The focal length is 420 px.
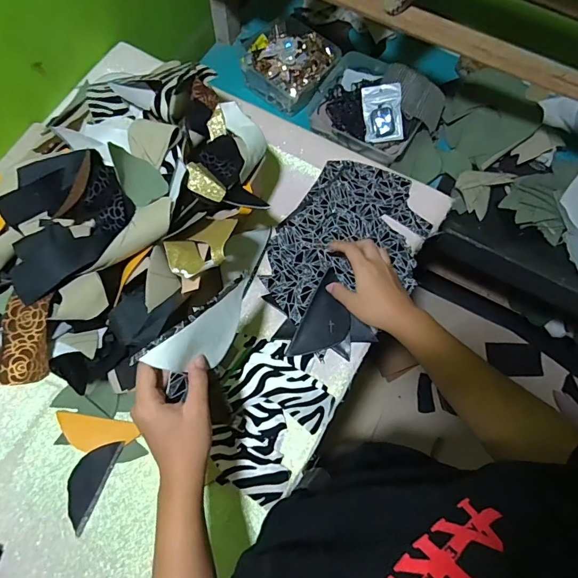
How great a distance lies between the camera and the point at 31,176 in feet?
1.529

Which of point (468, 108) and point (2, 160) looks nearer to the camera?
point (2, 160)

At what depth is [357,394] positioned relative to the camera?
1304 millimetres

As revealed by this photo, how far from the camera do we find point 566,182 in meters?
0.776

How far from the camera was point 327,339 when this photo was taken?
0.568m

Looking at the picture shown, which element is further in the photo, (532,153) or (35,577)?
(532,153)

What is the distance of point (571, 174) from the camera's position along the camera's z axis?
2.579 feet

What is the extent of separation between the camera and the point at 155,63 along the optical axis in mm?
701

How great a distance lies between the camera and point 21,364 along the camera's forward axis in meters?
0.397

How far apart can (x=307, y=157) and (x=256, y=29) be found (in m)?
0.434

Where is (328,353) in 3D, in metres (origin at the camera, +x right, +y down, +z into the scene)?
(0.054, 0.087, 0.565)

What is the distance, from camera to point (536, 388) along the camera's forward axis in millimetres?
1299

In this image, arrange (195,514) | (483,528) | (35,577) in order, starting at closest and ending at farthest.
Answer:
(483,528)
(195,514)
(35,577)

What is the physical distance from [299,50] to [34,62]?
451mm

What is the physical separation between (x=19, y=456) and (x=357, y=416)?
0.968 m

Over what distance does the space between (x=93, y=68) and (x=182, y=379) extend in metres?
0.567

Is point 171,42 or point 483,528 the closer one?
point 483,528

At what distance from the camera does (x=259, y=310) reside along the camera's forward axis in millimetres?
577

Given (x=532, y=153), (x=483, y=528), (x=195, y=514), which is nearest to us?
(x=483, y=528)

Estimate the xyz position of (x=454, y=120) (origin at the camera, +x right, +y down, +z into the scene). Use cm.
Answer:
(32.3, -33.1, 82.0)

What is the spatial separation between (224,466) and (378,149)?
58.3 centimetres

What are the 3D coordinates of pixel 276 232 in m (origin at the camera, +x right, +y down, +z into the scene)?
(-0.018, -0.083, 0.609)

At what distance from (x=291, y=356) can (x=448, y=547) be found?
379 mm
